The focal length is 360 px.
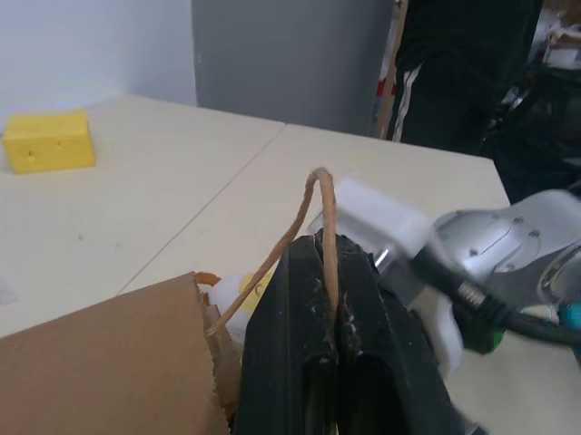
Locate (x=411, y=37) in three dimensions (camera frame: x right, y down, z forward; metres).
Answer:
(0.301, -0.452, 0.878)

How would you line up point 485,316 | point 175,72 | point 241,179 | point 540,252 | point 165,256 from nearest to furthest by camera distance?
point 485,316 → point 540,252 → point 165,256 → point 241,179 → point 175,72

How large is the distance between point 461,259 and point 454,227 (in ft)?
0.088

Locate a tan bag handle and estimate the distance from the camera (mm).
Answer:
(329, 227), 78 mm

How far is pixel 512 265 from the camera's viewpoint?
0.606 ft

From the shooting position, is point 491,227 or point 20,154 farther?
point 20,154

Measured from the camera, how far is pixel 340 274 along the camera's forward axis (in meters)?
0.069

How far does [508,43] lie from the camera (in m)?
0.839

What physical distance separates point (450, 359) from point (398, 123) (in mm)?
914

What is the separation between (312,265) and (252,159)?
0.506m

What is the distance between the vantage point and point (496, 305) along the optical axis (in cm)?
9.9

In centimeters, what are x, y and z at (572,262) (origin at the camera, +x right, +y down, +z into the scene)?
(14.6, 2.2, 18.2)

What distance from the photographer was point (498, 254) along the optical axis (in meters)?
0.188

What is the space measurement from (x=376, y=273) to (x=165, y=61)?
94.9 cm

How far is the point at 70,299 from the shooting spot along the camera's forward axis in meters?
0.306

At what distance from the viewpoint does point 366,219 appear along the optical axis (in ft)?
0.373

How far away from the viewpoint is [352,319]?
0.060 m

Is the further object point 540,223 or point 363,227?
point 540,223
